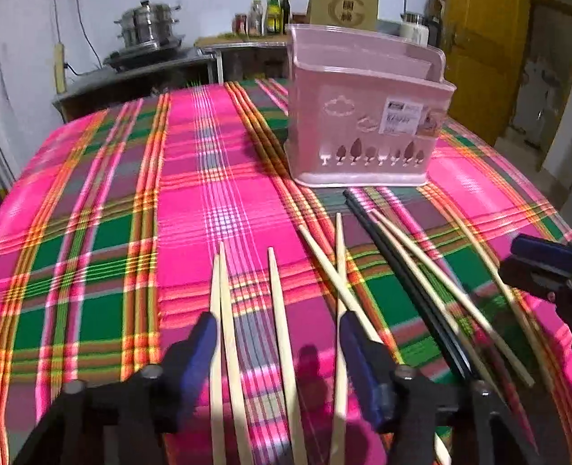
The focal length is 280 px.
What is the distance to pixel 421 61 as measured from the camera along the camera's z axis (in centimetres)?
22.7

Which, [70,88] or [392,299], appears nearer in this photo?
[392,299]

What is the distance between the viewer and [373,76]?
0.181m

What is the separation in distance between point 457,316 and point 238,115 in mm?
364

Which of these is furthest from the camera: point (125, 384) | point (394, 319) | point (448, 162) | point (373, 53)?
point (448, 162)

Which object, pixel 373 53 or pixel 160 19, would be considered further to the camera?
pixel 160 19

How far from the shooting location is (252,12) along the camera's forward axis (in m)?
1.108

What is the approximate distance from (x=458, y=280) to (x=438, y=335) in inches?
2.20

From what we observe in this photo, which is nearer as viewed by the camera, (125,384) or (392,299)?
(125,384)

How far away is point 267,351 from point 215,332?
0.151 ft

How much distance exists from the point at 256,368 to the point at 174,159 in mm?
240

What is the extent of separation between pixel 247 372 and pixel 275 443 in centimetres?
4.3

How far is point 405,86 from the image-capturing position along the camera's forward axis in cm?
18.9

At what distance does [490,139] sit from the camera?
1.592 metres

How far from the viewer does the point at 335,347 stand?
14.8 centimetres

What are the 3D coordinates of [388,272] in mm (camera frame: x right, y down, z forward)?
(72, 28, 186)

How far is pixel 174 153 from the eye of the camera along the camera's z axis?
29.4 centimetres

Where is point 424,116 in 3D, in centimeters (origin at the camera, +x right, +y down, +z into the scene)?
(12.4, -10.5, 21.2)

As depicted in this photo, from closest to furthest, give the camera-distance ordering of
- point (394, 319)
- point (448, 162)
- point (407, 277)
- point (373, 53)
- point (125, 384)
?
point (125, 384)
point (394, 319)
point (407, 277)
point (373, 53)
point (448, 162)

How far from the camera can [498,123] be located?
1.495m

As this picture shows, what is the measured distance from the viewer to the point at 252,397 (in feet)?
0.411

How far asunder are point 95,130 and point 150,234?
1.060ft

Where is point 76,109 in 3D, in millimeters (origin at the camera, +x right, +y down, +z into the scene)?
(-960, -592, 925)
